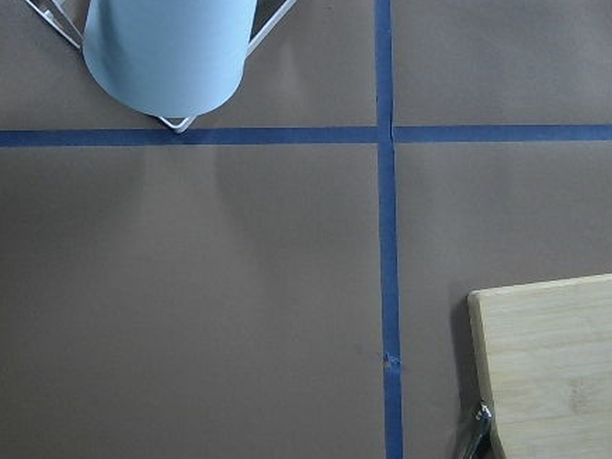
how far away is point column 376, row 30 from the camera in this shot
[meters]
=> 0.388 meters
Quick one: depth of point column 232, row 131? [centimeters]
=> 37.8 centimeters
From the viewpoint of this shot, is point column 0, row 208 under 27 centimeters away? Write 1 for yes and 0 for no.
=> 0
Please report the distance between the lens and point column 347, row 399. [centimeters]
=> 37.4 centimeters
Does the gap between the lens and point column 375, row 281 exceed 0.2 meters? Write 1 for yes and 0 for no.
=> 1
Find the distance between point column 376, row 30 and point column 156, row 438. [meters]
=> 0.267 meters
